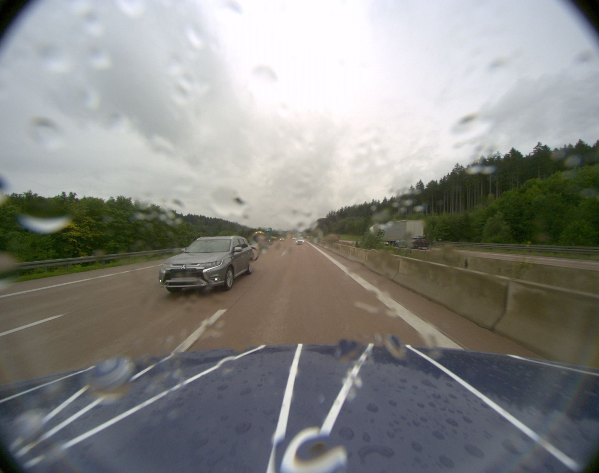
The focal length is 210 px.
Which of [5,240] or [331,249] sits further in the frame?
[5,240]

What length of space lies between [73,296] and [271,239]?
3933cm

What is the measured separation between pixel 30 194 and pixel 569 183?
304 feet

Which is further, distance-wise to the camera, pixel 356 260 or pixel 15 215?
pixel 15 215

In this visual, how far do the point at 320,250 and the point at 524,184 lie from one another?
48581mm

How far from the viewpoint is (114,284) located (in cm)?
838

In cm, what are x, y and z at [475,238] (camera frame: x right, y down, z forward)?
(4342, -21, 5229)

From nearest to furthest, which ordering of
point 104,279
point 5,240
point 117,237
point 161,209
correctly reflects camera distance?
point 104,279
point 5,240
point 117,237
point 161,209

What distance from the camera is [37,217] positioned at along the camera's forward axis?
32502 mm

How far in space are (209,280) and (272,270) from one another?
5.21 meters

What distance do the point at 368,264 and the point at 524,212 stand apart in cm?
4997

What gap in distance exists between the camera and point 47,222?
107 feet

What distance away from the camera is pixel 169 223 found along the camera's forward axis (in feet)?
201

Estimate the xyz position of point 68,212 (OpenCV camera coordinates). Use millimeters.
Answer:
(-43106, -4822, 39070)

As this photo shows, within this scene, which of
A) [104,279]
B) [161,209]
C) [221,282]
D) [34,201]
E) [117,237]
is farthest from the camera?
[161,209]

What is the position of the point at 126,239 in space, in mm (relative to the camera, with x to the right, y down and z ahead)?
(-38996, 123, 47008)

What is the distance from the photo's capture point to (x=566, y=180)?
39.7m

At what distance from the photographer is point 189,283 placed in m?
5.62

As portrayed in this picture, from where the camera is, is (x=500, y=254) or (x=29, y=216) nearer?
(x=500, y=254)

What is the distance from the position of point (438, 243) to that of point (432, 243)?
0.50 meters

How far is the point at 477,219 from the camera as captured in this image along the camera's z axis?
1974 inches

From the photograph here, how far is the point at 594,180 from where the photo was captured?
36.7 metres

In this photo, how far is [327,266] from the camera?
11.3m
